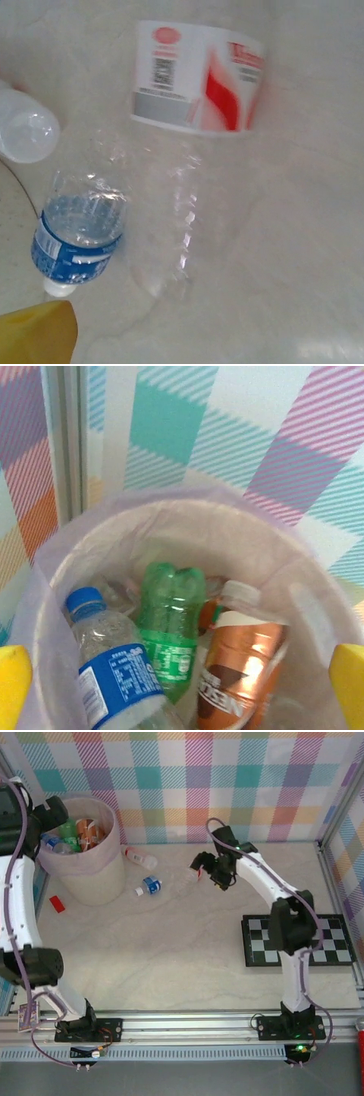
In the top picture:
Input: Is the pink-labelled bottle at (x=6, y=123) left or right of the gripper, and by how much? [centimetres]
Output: Probably 17.1 cm left.
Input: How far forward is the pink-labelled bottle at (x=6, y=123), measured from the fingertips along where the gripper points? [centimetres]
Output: Approx. 18.2 cm.
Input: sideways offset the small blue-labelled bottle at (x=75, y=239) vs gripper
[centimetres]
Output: My estimate is 10.9 cm left.
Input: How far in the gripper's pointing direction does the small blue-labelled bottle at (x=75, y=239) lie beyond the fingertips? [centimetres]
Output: Estimated 13.3 cm.
